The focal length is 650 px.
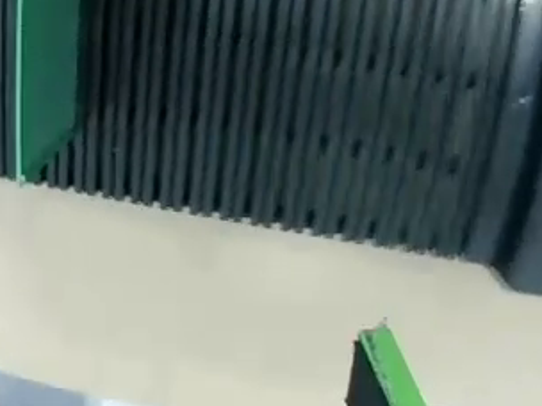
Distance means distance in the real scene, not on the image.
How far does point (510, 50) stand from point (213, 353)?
9.30 inches

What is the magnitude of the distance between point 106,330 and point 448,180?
0.218 metres

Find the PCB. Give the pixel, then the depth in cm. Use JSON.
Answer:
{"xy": [47, 29], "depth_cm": 25.6}

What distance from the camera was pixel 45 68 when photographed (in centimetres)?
26.1

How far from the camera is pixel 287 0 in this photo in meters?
0.281

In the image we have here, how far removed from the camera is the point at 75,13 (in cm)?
28.7

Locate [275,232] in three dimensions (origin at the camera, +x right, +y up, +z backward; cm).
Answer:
(0.3, -1.5, -33.8)

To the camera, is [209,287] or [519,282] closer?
[519,282]

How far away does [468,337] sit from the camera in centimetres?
36.0

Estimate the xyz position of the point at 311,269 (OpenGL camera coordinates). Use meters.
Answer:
(0.022, -0.036, -0.346)

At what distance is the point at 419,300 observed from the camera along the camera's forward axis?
0.350 meters

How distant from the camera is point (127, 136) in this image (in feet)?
1.039

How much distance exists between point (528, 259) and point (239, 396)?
195mm

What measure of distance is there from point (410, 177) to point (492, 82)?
0.060 m

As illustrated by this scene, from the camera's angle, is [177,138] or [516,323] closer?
[177,138]

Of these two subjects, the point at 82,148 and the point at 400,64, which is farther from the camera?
the point at 82,148

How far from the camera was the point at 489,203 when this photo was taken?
1.009 ft

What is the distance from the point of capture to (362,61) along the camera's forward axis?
28.8 centimetres

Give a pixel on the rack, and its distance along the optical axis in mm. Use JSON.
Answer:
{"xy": [318, 70], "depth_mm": 295}
